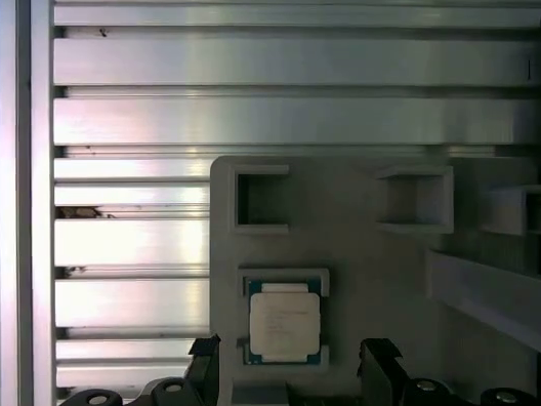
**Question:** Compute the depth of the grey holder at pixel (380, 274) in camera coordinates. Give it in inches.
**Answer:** approximately 10 in

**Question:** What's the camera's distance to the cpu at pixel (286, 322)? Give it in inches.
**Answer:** approximately 10 in

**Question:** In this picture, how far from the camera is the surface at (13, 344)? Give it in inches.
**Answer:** approximately 10 in

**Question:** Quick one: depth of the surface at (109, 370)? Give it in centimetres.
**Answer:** approximately 27 cm

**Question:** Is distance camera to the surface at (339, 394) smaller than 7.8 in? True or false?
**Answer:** false

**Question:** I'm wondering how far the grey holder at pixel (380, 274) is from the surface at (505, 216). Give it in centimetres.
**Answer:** approximately 8 cm

